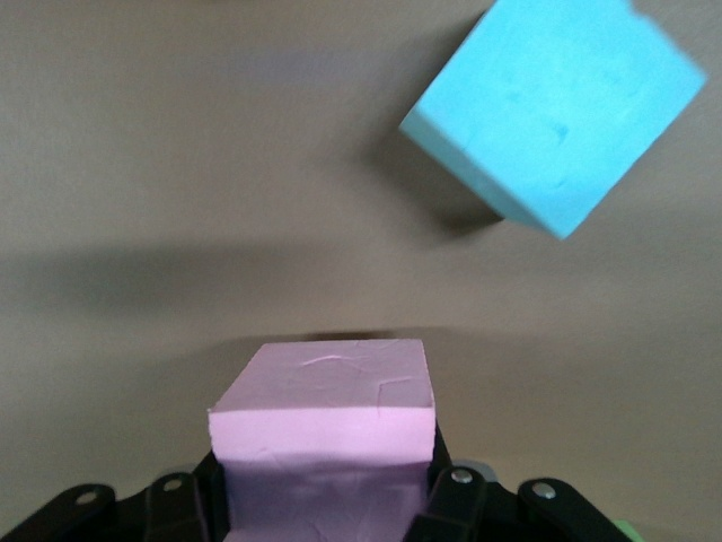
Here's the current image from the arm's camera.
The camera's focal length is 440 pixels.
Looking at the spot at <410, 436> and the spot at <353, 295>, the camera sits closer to the spot at <410, 436>.
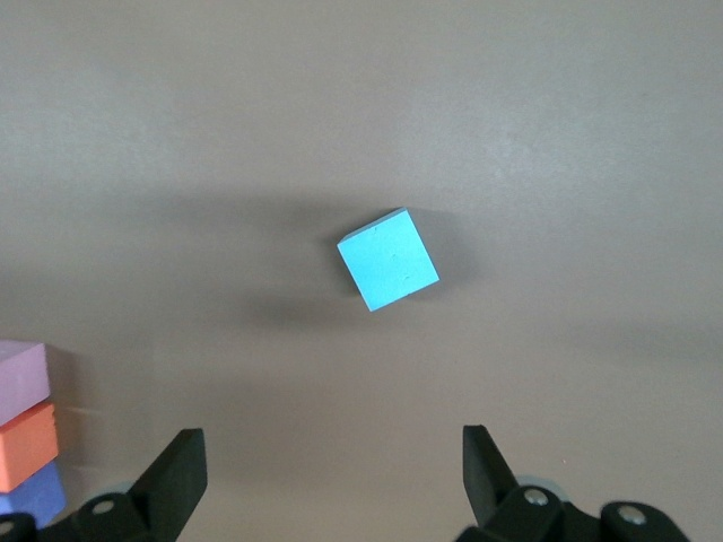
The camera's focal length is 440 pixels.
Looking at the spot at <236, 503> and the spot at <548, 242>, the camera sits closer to the spot at <548, 242>.
